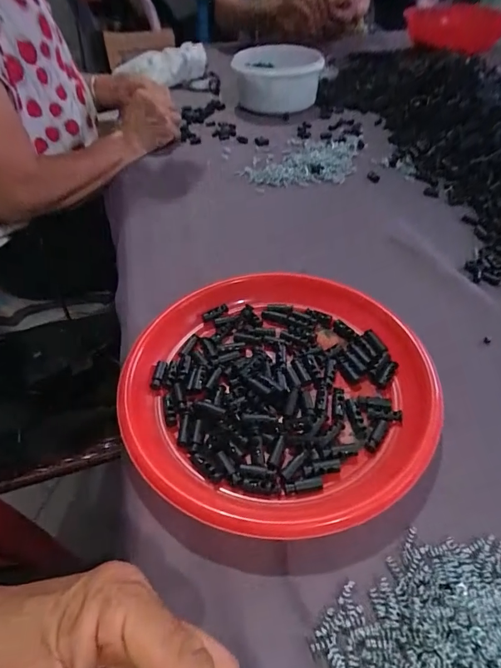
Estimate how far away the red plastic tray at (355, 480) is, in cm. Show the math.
Opposite edges: (116, 405), (443, 405)
True span ≈ 24.9 cm
Span in the image = 443 − 116 = 327 px
Focal length ≈ 400 px
Distance from the camera = focal length × true span / span in the image = 400 × 24.9 / 327 = 30.5 cm
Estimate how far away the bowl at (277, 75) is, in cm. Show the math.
Opposite edges: (230, 66), (324, 66)
True span ≈ 18.1 cm
Span in the image = 324 − 230 = 94 px
Distance from the camera = focal length × true span / span in the image = 400 × 18.1 / 94 = 77.0 cm
